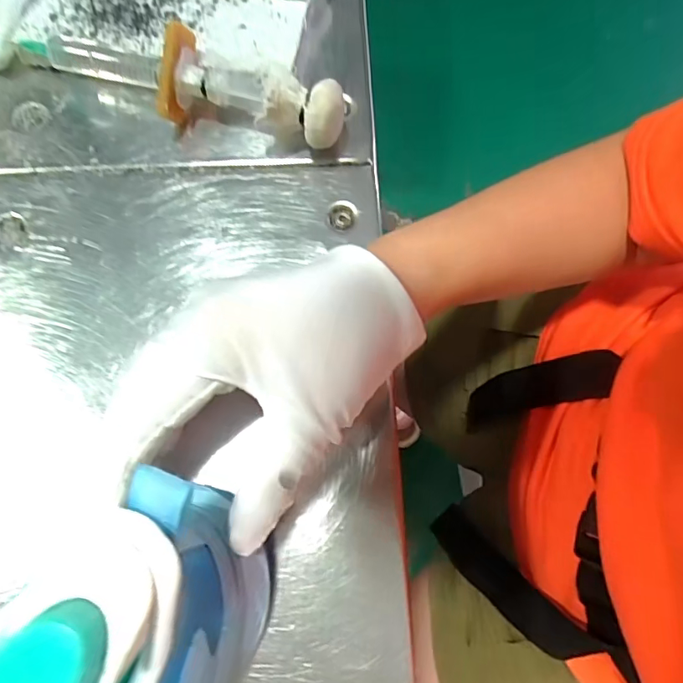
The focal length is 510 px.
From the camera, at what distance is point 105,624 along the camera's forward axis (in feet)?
0.411

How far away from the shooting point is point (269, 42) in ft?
0.951

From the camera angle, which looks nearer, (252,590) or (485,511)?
(252,590)

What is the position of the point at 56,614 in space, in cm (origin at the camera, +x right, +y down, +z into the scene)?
(-6.9, 6.6, 12.3)

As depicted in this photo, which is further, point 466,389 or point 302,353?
point 466,389

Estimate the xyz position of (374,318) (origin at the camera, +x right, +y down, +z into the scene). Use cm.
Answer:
(1.3, -0.9, 19.3)

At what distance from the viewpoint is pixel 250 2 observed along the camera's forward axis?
0.297 m

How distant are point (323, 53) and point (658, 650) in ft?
1.192

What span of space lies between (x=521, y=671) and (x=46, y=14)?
1.762 feet

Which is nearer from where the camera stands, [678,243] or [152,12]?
[678,243]

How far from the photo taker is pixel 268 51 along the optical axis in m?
0.287

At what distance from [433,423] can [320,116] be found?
31.8cm

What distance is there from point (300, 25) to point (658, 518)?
32.6cm

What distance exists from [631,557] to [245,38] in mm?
349

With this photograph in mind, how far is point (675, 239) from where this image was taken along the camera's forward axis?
26.3 cm

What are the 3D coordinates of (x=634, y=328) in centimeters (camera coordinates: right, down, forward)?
(19.4, -0.9, 33.4)

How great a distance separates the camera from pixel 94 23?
29.1 cm

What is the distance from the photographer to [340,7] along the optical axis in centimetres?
31.8

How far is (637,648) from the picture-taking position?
24.5 centimetres

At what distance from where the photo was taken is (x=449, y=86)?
38.9 cm

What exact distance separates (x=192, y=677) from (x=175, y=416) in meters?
0.087

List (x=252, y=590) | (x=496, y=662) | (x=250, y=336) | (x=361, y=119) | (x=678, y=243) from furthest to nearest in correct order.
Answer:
1. (x=496, y=662)
2. (x=361, y=119)
3. (x=678, y=243)
4. (x=252, y=590)
5. (x=250, y=336)

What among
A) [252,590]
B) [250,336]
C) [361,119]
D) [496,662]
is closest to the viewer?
[250,336]
